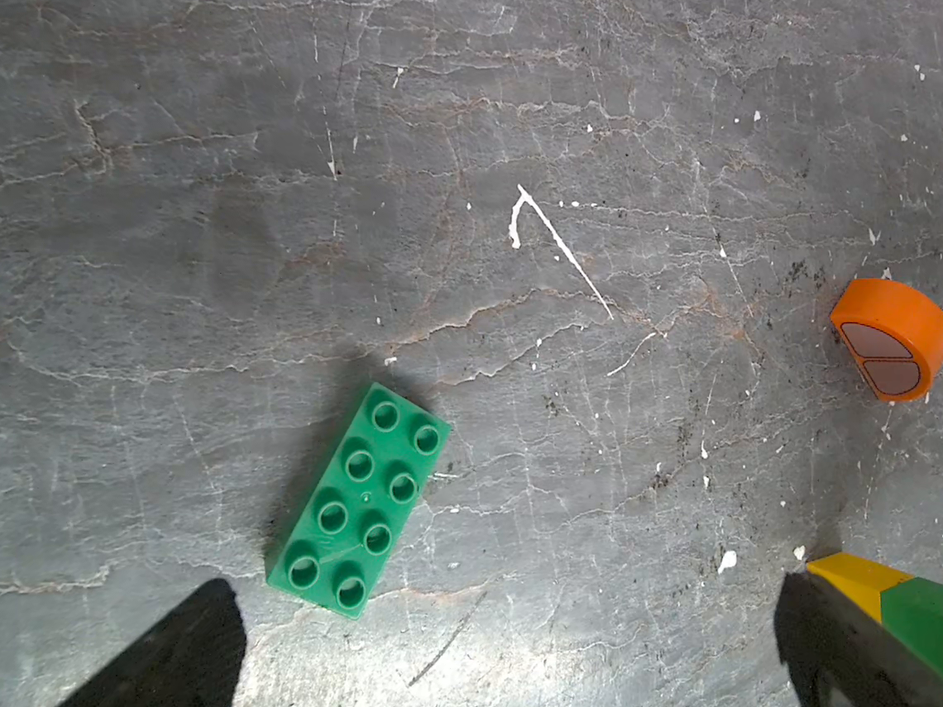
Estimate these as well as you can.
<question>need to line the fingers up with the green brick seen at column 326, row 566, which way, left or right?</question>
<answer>Left, judging by the image.</answer>
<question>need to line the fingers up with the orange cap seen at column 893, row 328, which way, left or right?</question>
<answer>Right, judging by the image.</answer>
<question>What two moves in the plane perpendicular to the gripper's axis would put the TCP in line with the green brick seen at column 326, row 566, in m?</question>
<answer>Move the gripper 0.058 meters to the left and 0.058 meters down.</answer>
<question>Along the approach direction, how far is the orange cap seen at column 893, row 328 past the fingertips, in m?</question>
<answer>0.194 meters from the fingertips.</answer>
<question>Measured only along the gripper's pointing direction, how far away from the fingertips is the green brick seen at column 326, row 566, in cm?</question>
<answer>Roughly 5.7 centimeters ahead of the tips.</answer>
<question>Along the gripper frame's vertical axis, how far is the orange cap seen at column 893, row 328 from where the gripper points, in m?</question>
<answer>In the tool frame, the vertical correction needed to align with the orange cap seen at column 893, row 328 is 0.056 meters down.</answer>
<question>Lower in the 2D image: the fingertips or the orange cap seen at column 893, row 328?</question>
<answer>The fingertips are lower in the 2D image.</answer>
